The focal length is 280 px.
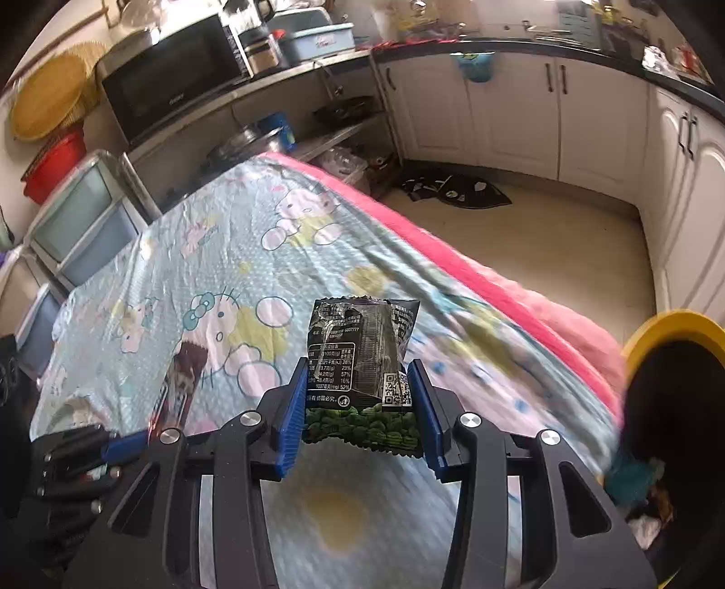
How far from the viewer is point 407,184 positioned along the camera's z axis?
136.3 centimetres

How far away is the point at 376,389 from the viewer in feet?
0.322

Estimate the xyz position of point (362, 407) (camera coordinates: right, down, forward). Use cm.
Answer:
(0.1, 4.0, 9.6)

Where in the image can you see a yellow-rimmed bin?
(675, 331)

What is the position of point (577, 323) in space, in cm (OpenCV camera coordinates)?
(13.1, 1.6, 12.9)

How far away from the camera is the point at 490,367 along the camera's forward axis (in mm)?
126

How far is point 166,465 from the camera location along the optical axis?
0.165 feet

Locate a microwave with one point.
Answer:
(172, 77)

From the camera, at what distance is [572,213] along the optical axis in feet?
3.021

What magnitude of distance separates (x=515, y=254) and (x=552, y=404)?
95.1cm

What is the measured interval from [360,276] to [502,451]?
0.153m

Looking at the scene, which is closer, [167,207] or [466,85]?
[167,207]

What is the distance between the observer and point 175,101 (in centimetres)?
49.2

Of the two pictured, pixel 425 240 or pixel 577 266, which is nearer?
pixel 425 240

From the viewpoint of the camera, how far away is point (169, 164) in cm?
86.0

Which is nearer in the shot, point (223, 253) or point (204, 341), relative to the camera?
point (204, 341)

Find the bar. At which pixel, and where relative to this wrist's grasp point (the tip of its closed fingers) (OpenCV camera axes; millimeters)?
(181,385), offset (-109, 17, 7)

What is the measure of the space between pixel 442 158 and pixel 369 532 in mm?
1506

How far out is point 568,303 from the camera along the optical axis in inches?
27.74

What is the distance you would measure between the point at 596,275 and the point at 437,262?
0.951m
